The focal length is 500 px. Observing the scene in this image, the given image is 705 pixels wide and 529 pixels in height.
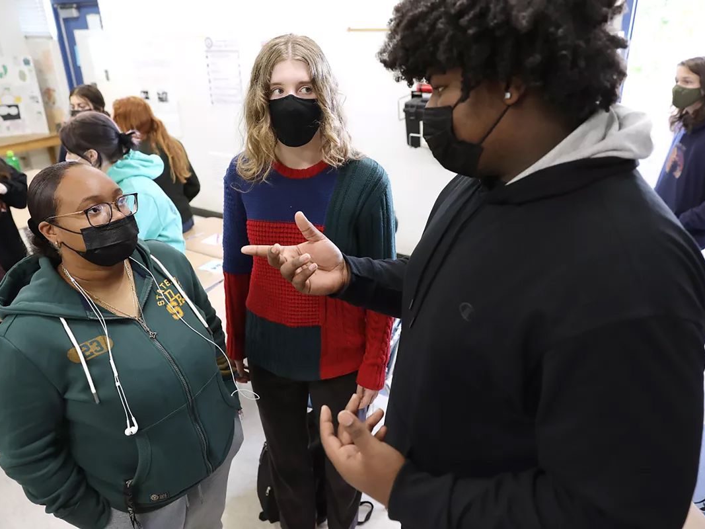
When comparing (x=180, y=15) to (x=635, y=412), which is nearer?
(x=635, y=412)

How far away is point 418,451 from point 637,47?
3.85 m

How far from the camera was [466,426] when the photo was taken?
0.80 meters

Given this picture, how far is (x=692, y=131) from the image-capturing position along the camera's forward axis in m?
2.77

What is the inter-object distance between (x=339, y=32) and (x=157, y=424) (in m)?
3.11

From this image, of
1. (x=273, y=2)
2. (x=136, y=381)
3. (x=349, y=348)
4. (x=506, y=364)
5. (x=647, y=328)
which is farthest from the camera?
(x=273, y=2)

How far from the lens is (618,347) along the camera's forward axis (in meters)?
0.57

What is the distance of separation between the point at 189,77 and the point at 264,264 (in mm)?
3644

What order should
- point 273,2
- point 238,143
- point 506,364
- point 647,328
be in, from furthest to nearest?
point 238,143 > point 273,2 > point 506,364 > point 647,328

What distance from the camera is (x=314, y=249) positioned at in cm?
117

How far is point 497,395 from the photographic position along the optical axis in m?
0.72

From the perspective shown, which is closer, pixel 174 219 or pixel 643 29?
pixel 174 219

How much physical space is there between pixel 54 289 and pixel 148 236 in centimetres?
92

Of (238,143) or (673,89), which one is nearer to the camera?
(673,89)

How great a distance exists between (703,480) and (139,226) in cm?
270

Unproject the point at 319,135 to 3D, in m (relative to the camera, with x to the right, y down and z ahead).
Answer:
(-0.10, -0.38, 1.48)

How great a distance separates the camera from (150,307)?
1.35 m

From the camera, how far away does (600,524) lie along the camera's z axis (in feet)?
2.04

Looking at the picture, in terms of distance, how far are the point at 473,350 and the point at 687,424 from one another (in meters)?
0.27

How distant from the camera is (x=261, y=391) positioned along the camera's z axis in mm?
1714

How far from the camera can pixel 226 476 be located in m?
1.58

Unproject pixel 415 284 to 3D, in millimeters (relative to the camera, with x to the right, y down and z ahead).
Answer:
(118, 36, 927)

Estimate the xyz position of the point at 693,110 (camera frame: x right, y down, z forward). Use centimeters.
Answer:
(188, -85, 272)
